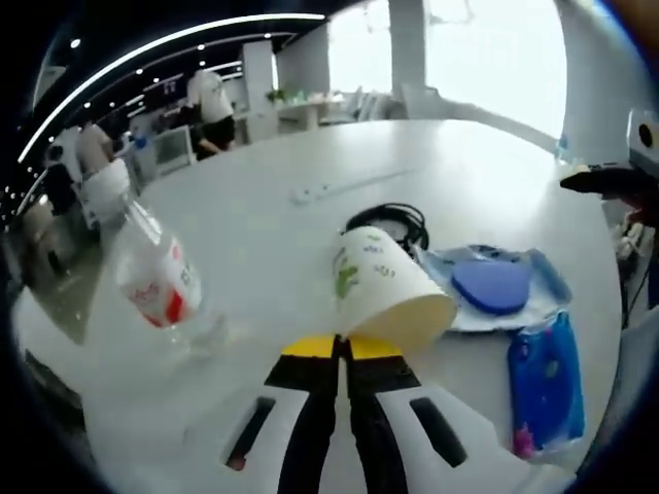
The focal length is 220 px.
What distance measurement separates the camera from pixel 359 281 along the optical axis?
0.378 ft

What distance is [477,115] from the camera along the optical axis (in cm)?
170.6

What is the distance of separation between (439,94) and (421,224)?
1.66 m

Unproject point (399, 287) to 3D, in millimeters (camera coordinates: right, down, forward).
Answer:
(28, 22, 99)

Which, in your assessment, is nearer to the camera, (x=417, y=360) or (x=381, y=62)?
(x=417, y=360)

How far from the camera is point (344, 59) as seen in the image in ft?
9.54

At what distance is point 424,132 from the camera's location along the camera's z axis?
82.8cm

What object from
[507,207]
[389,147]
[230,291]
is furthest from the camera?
[389,147]

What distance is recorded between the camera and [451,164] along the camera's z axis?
1.630ft

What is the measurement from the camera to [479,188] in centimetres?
38.8

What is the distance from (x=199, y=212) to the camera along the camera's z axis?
1.193 ft

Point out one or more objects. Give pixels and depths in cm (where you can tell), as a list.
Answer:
- desk (247, 216): 33.6 cm
- water bottle (154, 270)
- paper cup (386, 290): 9.9 cm
- cable (389, 215)

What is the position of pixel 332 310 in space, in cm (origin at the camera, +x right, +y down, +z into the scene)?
(-0.6, 6.5, 19.9)

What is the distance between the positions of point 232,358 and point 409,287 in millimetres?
163

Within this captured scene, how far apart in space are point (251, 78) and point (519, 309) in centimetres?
578.4

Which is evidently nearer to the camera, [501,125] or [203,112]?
[501,125]

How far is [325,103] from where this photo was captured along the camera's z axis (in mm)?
2781

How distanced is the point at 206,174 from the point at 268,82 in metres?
5.20
